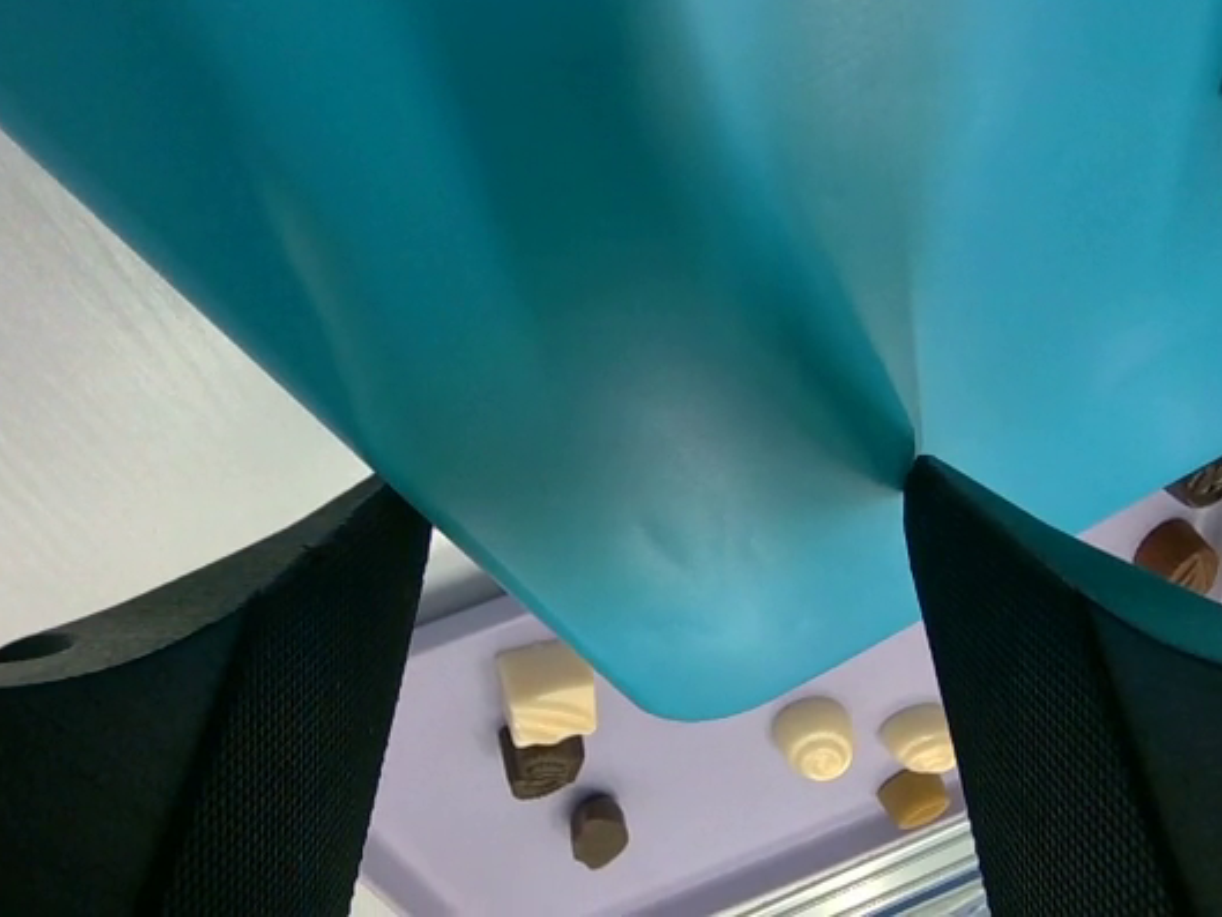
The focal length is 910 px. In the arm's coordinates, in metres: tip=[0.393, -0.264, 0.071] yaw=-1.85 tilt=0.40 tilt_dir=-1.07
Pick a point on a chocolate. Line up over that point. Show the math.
Chocolate: pixel (544, 768)
Spot straight below the gripper: (668, 478)
Offset right in the picture ≈ -0.025 m
Offset up in the picture ≈ -0.138 m
Picture right, in the arm's axes = (cos(yaw), sin(yaw)) = (cos(-1.85), sin(-1.85)) = (-0.276, -0.961)
Picture up, in the arm's axes = (-sin(yaw), cos(yaw)) = (0.961, -0.276)
Move = offset right × picture right + offset up × picture up = -0.025 × (-0.276, -0.961) + (-0.138) × (0.961, -0.276) = (-0.126, 0.062) m
Target = tip + move = (0.393, -0.264) + (-0.126, 0.062) = (0.267, -0.202) m
Length of the move = √((-0.126)² + 0.062²) = 0.140 m
Lined up to begin with (within 0.02 m)? 0.140 ≥ 0.02, so no
